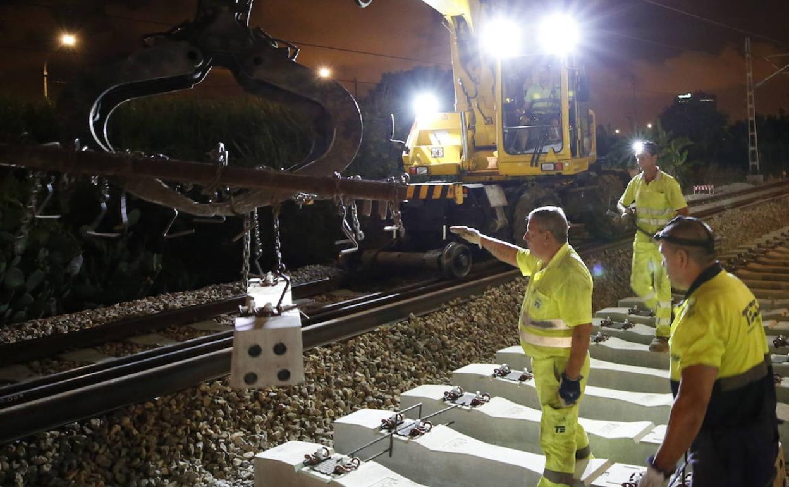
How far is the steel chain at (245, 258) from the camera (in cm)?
273.6
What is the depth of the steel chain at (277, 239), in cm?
271.5
